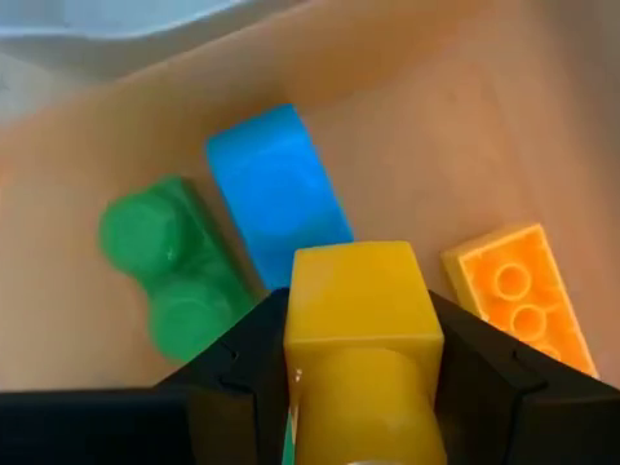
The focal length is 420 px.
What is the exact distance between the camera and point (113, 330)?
165 millimetres

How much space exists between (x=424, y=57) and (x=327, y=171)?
0.057 m

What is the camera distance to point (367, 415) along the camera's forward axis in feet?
0.223

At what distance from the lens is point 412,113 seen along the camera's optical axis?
0.161m

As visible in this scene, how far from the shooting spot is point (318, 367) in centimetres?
7.8

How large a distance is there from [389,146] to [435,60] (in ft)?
0.121

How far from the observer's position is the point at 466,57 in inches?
6.23

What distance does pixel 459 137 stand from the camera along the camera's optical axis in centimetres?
16.2

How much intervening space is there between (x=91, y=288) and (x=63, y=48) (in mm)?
93

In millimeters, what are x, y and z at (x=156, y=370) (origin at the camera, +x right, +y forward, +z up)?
(-61, 166, -55)

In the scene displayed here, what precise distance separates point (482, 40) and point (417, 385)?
13.7cm

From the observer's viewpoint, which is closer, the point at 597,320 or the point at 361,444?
the point at 361,444

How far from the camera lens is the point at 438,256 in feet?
0.541

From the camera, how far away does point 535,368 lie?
0.208 feet

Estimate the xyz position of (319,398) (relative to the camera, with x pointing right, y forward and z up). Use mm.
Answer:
(2, 73, -29)

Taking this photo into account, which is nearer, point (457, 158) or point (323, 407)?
point (323, 407)

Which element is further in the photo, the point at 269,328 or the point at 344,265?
the point at 344,265

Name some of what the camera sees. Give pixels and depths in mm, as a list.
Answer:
- yellow brick (362, 291): 91 mm
